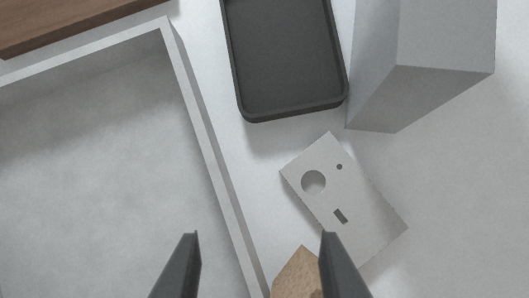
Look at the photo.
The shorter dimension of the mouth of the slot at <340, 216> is 0.2 in.
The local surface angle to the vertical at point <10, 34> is 90 degrees.
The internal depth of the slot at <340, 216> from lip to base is 0.3 in.
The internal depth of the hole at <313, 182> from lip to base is 0.3 in.
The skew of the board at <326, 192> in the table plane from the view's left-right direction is 52 degrees.
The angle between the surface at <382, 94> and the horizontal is 90 degrees.
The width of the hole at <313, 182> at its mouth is 0.9 in.
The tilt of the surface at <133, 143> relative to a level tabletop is 0 degrees.
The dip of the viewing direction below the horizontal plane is 82 degrees.
